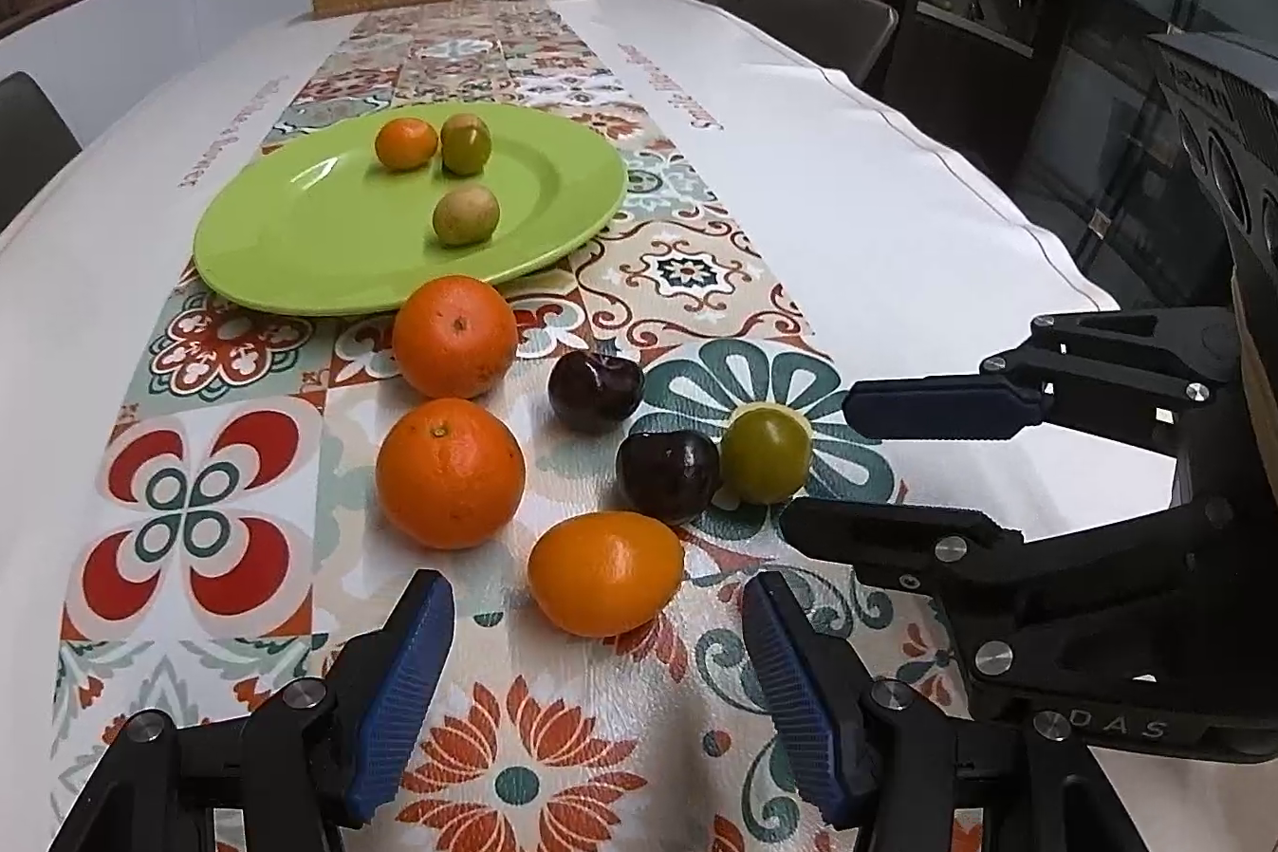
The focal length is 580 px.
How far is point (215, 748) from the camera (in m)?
0.063
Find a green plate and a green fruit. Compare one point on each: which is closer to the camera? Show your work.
Green plate: at (317, 231), depth ~ 24.9 cm
Green fruit: at (765, 449), depth ~ 15.7 cm
Depths: 15.7 < 24.9
Answer: green fruit
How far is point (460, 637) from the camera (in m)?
0.140
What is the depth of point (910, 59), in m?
1.492
